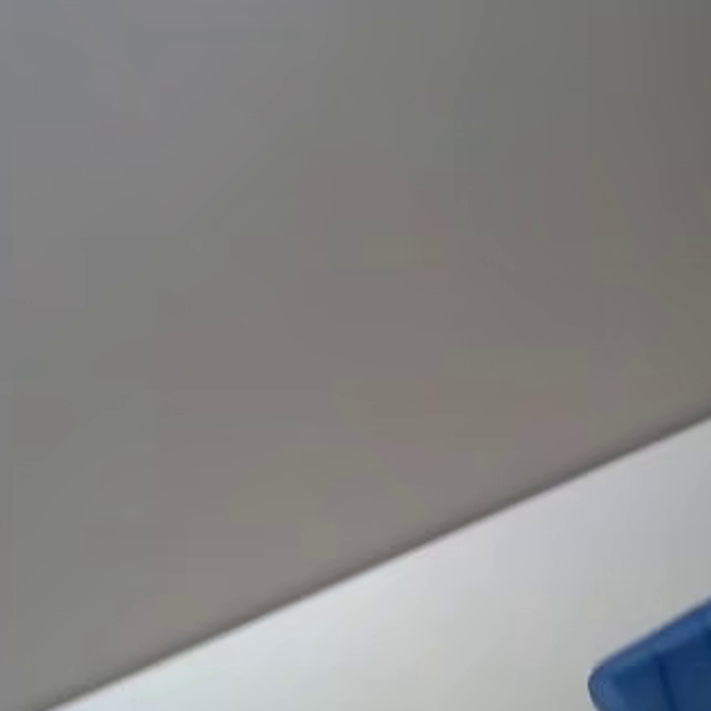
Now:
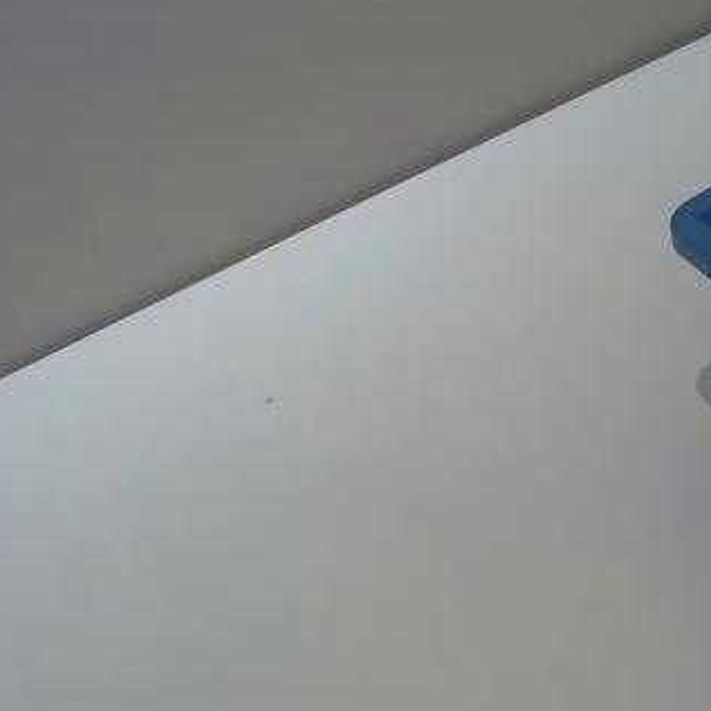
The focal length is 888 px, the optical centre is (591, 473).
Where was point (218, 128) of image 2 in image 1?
[243, 515]
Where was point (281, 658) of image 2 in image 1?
out of view
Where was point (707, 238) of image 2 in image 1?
[614, 702]
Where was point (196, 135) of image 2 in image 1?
[224, 521]
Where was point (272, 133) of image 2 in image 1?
[289, 518]
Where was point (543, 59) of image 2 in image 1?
[525, 457]
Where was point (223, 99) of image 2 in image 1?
[250, 493]
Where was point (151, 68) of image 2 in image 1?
[194, 472]
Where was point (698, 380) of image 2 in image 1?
out of view
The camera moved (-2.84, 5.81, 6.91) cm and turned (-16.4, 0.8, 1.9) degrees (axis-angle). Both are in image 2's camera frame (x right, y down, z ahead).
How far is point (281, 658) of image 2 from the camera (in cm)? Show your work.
Same point in image 1: out of view, so can't triangulate
Estimated depth ≈ 29.0 cm
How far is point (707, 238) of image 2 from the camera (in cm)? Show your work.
Same point in image 1: (614, 702)
Lens distortion: small
With the camera's turn undone = (614, 702) rotated by (16.4, -0.8, -1.9) degrees = (604, 442)
Shift in y = 442 − 238 = 204 px
Pixels from centre = 442 − 473 = -31 px
Depth = (focal length × move down − pixels from centre × move ahead) ÷ shift = (888 × 5.81 − (-31) × 6.91) ÷ 204 = (5159.28 − (-214.21)) ÷ 204 = 5373.49 ÷ 204 = 26.3 cm
